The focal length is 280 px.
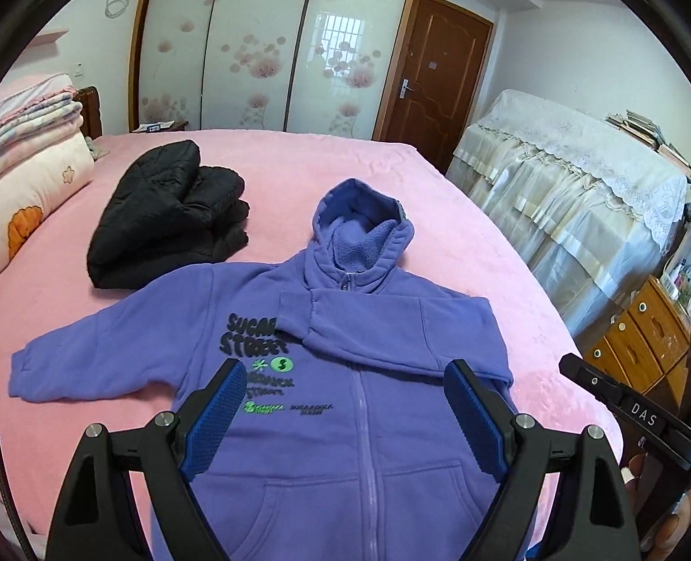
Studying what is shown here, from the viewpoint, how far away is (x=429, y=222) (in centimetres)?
75.4

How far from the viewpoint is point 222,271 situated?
40.9cm

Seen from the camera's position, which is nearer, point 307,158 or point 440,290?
point 440,290

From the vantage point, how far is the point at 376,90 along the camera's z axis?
181.7 centimetres

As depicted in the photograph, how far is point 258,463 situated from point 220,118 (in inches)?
93.13

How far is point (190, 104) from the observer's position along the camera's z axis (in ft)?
5.484

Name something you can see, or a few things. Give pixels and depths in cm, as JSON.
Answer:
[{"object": "pink bed", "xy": [297, 162], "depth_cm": 99.0}, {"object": "folded black puffer jacket", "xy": [167, 217], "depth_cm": 34.8}, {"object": "purple zip hoodie", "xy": [366, 388], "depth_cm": 34.8}]

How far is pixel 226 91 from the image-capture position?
166.8 centimetres

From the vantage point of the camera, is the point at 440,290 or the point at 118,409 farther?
the point at 440,290

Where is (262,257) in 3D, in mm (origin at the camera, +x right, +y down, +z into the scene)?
(-161, -45, 527)

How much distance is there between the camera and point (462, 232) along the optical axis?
0.742m

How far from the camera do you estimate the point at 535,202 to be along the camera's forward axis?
1109 millimetres

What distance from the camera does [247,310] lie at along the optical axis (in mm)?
405

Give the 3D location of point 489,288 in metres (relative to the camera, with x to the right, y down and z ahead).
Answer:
(0.326, 0.017, 0.567)

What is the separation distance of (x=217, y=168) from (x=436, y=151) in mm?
2941

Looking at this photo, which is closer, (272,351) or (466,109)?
(272,351)

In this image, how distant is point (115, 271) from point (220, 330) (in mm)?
233

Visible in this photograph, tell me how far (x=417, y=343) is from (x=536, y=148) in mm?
1483
